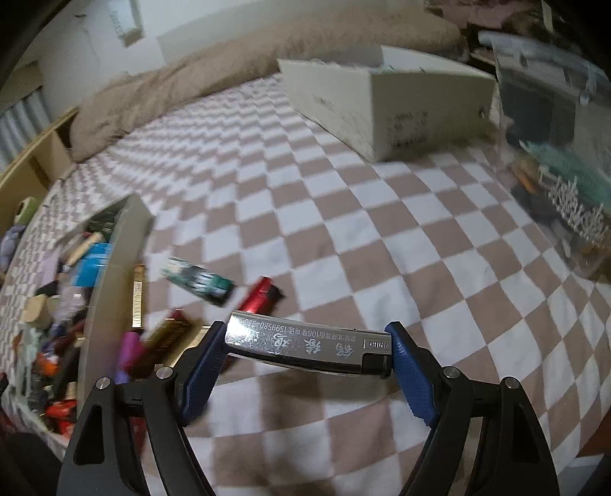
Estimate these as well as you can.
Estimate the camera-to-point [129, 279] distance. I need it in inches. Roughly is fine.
8 in.
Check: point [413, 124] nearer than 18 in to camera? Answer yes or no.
Yes.
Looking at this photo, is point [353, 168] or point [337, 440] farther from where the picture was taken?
Point [353, 168].
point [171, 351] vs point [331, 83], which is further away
Point [331, 83].
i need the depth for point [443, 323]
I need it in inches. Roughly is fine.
5 in.
